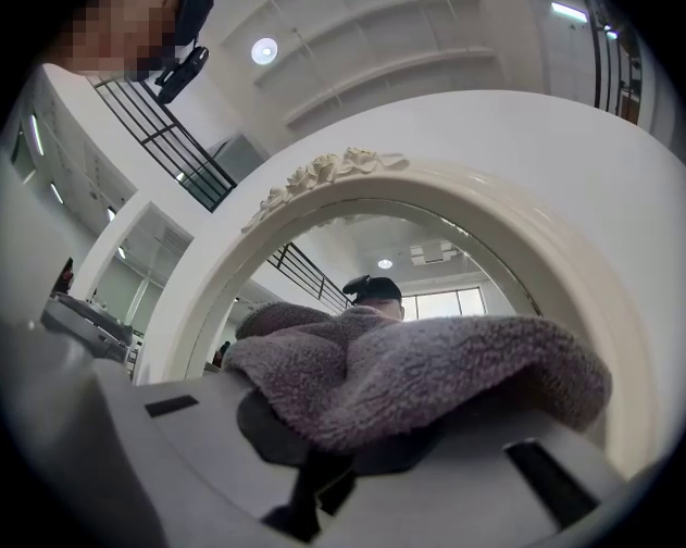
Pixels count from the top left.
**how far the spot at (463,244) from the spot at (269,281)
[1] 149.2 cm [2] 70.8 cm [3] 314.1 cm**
[3]

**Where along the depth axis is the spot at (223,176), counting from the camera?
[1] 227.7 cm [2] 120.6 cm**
[1]

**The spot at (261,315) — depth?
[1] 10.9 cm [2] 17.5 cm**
[1]

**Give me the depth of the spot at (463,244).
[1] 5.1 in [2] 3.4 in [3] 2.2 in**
[1]

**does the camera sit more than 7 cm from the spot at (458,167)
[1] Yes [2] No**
[1]

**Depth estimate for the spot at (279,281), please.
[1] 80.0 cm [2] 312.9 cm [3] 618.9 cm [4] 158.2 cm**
[2]

